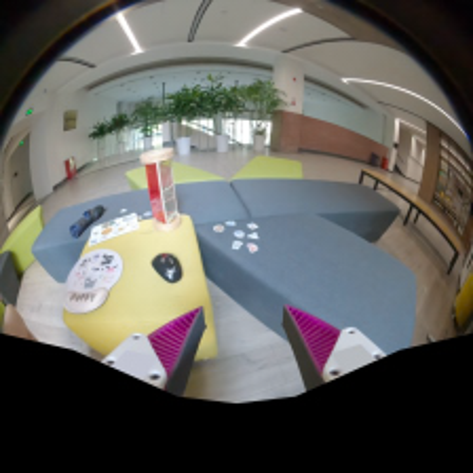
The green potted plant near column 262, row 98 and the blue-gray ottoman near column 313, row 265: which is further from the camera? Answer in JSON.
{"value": "green potted plant"}
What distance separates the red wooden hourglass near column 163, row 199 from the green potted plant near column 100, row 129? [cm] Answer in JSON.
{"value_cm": 656.9}
